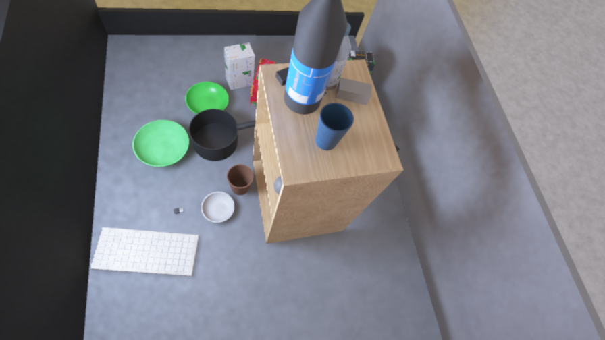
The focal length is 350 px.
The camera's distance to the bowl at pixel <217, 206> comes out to 1.22 m.
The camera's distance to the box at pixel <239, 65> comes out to 1.32 m.
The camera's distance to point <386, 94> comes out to 1.52 m.
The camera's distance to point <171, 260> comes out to 1.11 m.
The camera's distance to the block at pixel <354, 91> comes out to 0.82 m.
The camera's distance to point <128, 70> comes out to 1.39 m.
